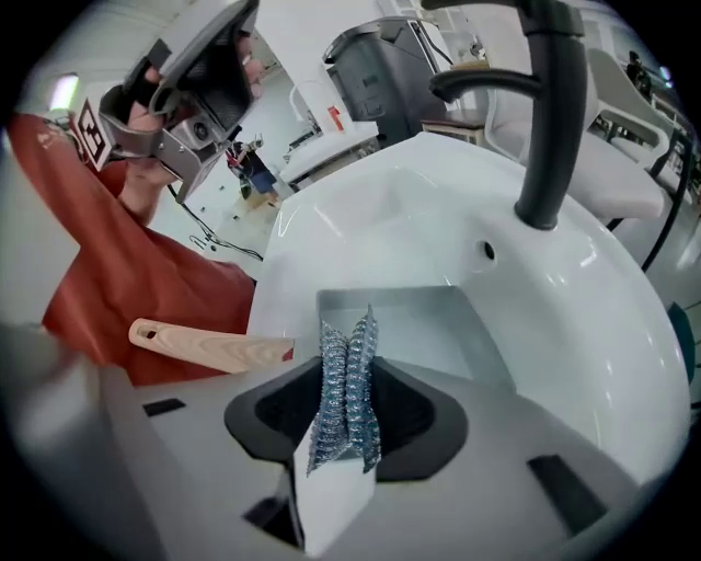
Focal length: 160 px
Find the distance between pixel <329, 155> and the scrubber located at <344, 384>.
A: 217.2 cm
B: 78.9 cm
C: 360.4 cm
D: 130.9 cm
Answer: B
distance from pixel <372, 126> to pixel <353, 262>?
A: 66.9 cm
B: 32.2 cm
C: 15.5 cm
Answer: A
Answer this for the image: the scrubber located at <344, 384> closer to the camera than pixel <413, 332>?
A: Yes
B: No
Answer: A
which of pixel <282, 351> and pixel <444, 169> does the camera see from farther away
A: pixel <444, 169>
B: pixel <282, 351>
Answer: A
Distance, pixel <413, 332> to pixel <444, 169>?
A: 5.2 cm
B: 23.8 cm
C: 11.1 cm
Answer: B
